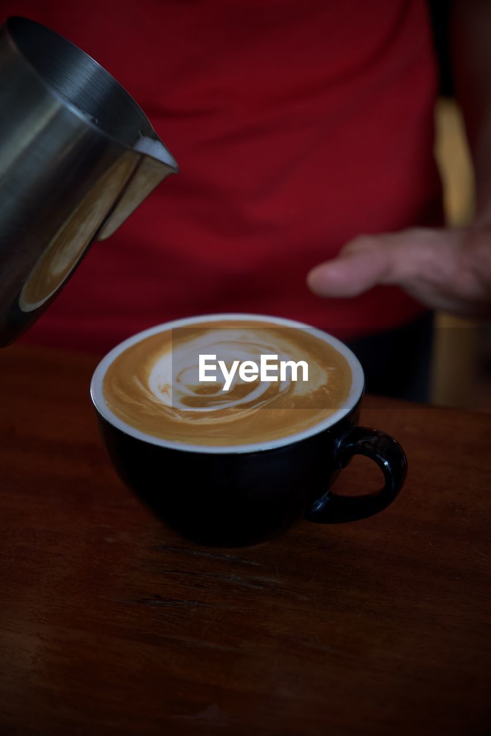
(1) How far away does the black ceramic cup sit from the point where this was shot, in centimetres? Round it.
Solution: approx. 36 cm
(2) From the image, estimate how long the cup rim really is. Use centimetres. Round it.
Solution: approx. 11 cm
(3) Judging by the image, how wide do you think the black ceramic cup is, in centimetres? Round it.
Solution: approx. 11 cm
